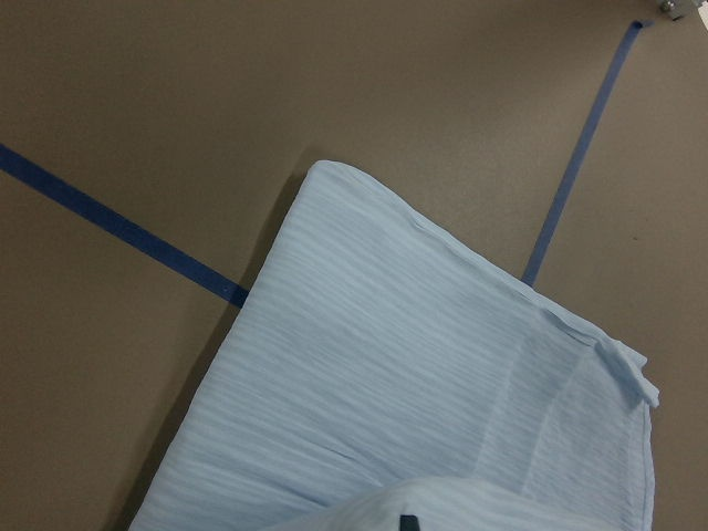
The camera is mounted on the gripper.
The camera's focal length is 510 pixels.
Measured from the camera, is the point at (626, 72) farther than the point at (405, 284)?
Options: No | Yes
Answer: Yes
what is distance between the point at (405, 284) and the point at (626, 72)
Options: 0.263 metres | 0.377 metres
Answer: 0.263 metres
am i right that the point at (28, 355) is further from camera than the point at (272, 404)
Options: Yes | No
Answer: No
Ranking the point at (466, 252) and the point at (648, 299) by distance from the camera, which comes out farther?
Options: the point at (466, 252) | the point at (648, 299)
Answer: the point at (648, 299)
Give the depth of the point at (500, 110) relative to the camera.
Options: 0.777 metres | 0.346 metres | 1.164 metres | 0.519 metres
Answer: 0.346 metres
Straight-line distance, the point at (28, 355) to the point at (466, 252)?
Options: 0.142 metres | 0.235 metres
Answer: 0.235 metres
